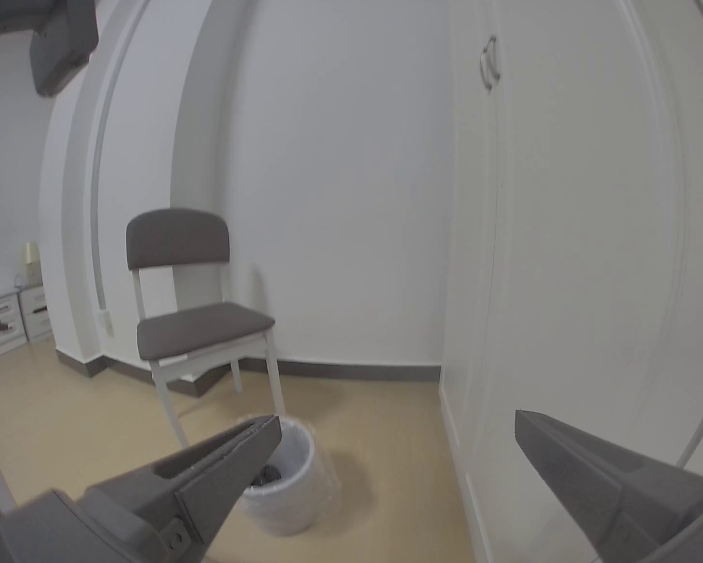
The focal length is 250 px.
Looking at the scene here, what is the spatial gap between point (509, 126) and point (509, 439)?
1.689ft

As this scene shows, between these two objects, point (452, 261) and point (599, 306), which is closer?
point (599, 306)

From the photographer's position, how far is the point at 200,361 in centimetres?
60.5

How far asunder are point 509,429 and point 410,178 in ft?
3.091

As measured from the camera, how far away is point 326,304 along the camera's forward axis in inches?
44.52

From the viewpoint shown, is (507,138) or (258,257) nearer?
(507,138)

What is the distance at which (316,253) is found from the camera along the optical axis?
1.097 metres

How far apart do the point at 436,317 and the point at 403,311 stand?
15.2cm

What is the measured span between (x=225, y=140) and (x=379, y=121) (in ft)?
2.400

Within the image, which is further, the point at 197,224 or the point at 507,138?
the point at 197,224

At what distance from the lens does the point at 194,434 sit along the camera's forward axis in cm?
78.3

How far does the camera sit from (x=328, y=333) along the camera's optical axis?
3.785 feet

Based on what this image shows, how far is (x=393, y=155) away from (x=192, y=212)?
2.689 feet

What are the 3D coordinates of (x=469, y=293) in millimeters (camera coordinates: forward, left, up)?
(566, -286, -28)

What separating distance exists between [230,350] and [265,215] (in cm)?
65.2

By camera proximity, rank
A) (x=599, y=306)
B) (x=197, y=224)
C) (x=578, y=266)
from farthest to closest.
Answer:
(x=197, y=224) → (x=578, y=266) → (x=599, y=306)

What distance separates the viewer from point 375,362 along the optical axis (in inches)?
44.83

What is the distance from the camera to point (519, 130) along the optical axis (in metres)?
0.296

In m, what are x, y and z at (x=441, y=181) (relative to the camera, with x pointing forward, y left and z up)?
(0.953, -0.362, 0.419)

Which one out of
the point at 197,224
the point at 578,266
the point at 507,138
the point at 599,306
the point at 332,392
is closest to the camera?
the point at 599,306

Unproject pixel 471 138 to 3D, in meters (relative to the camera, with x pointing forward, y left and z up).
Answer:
(0.534, -0.289, 0.366)

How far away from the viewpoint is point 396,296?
1.070m

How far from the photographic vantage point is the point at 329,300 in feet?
3.688
